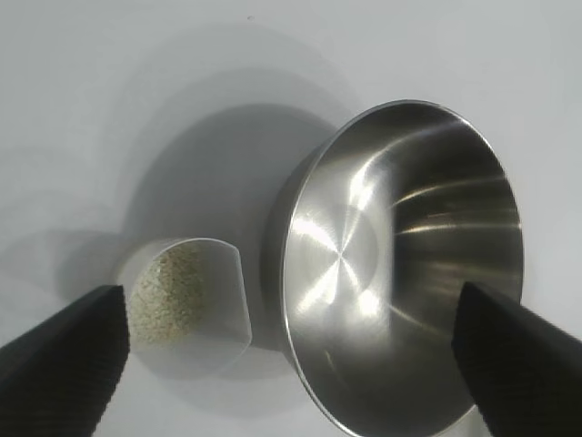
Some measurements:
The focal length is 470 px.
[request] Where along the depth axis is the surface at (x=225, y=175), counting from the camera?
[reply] around 13.7 in
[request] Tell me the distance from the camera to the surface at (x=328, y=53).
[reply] around 15.4 in
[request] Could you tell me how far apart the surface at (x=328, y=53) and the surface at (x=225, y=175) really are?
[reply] around 5.5 in
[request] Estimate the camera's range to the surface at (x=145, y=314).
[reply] around 11.6 in
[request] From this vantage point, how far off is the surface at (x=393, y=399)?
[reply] around 13.0 in
